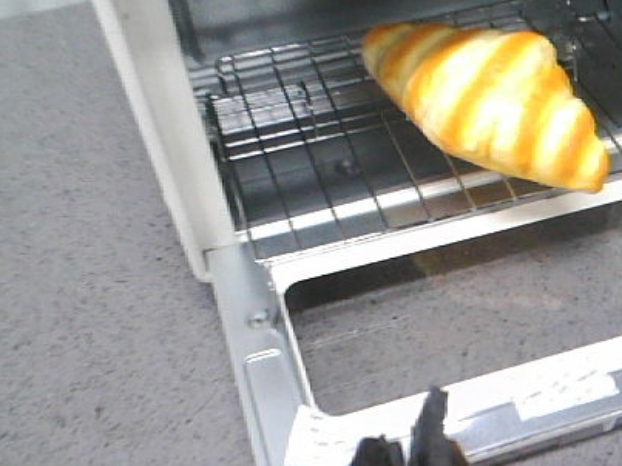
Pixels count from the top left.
Suppose two copies of the bread at column 488, row 93 slid sideways at the same speed in opposite directions. Which way, right or left, is the one that exits the photo last going?
Left
Which vertical line of a 3x3 composition grid lies closer to the oven at column 434, row 286: left or right?
Right
